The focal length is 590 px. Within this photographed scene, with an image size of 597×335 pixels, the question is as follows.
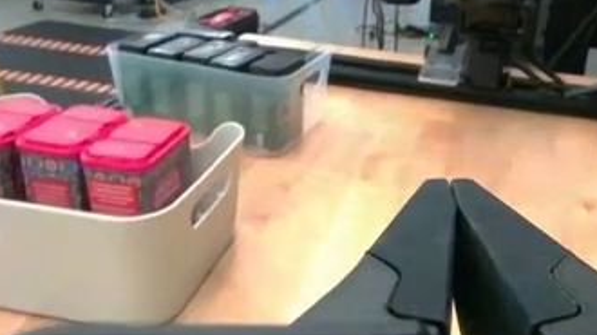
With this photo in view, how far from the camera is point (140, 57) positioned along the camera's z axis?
566 millimetres

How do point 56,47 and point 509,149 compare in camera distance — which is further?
point 56,47

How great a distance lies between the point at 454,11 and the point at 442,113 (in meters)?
0.126

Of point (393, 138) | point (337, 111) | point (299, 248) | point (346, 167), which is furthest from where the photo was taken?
point (337, 111)

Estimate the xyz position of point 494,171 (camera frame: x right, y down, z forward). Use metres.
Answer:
(0.187, 0.004, 0.540)

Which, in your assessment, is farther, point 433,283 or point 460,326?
point 460,326

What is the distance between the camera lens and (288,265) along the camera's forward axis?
415 millimetres

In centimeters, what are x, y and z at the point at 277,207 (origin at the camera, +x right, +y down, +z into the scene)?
(-1.5, 3.1, 48.4)

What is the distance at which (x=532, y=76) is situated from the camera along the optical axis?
68.8cm

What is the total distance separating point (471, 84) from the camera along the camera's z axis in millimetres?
696

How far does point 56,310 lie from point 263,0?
402.9 cm

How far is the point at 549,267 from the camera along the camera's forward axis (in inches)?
2.65

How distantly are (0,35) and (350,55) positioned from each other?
3454mm

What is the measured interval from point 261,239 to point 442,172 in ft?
0.623

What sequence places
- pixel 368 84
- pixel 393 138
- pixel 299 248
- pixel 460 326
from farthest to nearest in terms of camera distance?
pixel 368 84
pixel 393 138
pixel 299 248
pixel 460 326

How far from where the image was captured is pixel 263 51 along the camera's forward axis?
1.877 ft

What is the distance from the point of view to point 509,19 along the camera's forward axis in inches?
24.89

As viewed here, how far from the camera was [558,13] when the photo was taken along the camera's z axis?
34.20 inches

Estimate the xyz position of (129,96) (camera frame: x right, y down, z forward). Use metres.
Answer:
(-0.161, -0.070, 0.595)

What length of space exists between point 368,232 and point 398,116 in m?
0.239

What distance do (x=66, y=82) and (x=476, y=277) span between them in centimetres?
321.1

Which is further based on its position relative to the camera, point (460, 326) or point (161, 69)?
point (161, 69)

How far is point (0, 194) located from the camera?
1.325ft
